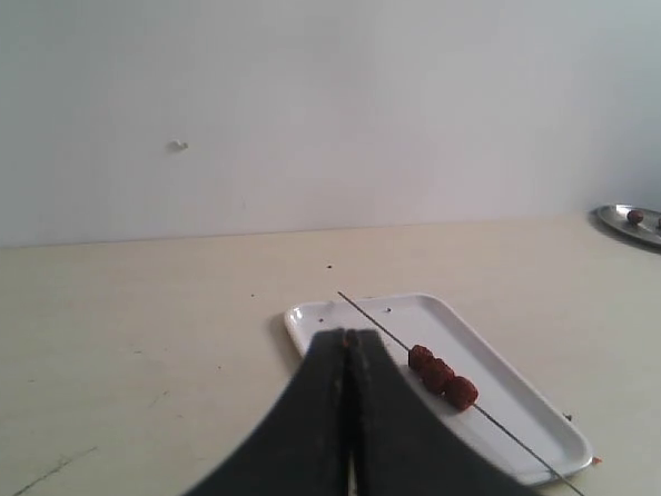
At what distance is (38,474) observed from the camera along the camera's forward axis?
36.7 cm

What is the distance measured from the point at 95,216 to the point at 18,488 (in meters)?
0.364

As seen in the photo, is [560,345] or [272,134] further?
[272,134]

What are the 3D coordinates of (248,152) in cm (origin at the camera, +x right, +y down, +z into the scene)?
(-10.5, -12.2, 69.9)

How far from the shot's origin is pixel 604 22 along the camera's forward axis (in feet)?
2.753

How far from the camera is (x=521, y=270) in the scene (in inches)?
29.74

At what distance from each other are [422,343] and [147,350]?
0.861 feet

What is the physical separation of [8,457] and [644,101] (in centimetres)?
105.9

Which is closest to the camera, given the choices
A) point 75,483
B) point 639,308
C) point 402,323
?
point 75,483

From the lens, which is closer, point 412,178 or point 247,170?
point 247,170

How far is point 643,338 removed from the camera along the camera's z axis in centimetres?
62.7

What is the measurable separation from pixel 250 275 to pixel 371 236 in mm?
222

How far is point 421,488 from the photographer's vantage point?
64 millimetres

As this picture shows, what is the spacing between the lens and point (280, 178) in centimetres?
73.6

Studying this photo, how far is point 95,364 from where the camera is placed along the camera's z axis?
47.2 centimetres

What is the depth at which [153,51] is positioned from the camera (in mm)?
597

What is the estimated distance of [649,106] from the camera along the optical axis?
985 mm

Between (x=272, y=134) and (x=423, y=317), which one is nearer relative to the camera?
(x=423, y=317)

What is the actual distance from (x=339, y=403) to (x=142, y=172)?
0.620 metres

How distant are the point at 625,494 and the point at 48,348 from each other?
0.475 m

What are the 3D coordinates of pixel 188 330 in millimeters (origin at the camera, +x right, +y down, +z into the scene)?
(-135, 79, 531)

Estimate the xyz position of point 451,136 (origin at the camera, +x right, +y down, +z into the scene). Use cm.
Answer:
(18.3, -17.0, 82.4)

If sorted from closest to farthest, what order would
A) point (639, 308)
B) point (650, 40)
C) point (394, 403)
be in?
point (394, 403)
point (639, 308)
point (650, 40)
